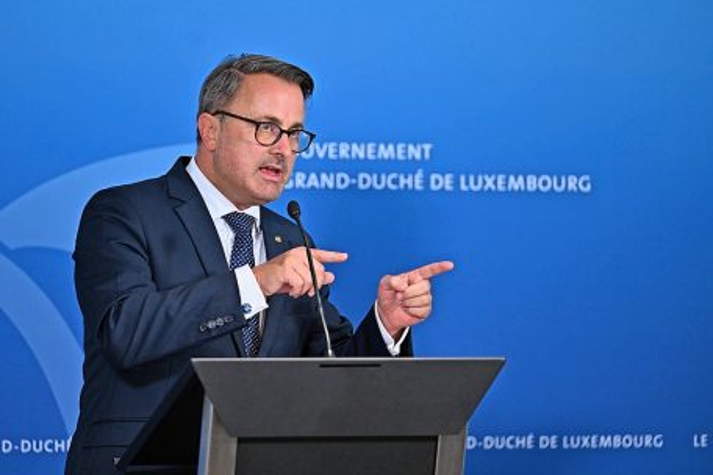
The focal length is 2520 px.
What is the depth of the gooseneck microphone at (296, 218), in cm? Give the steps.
Edge pixels: (291, 200), (334, 355)
Real size parallel to the image plane ≈ 30.0 cm
Size in pixels = √((334 − 291)² + (355 − 200)²) = 161 px
Depth = focal length × real size / size in pixels = 2520 × 30.0 / 161 = 469.6 cm
